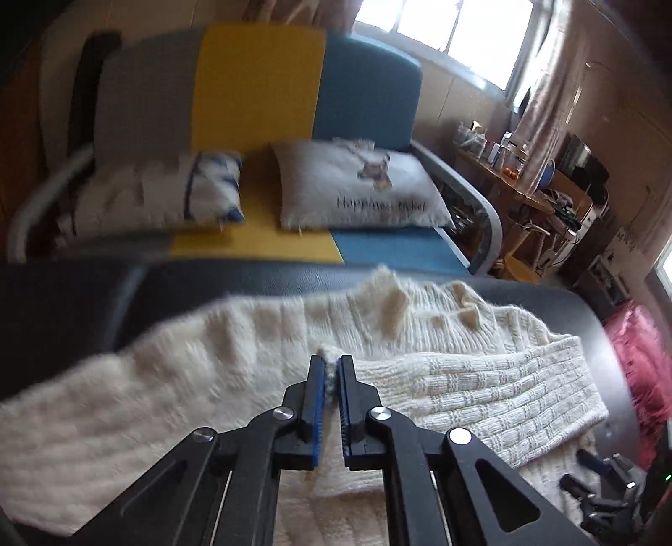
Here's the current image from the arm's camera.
real distance the sofa seen at x=252, y=105 to the spot at x=233, y=456 (inches) ... 32.6
the sofa seen at x=252, y=105 camera depth (inches) ... 23.2
less depth (the spot at x=343, y=339 vs the spot at x=278, y=96) ... spot at x=343, y=339
the spot at x=233, y=456 camera distance (inches) ... 2.4
camera proximity the spot at x=167, y=294 vs the spot at x=471, y=411 ... spot at x=471, y=411
distance from camera to the spot at x=451, y=152 (inches) ... 44.5
depth to the spot at x=358, y=392 (inches) ... 3.7
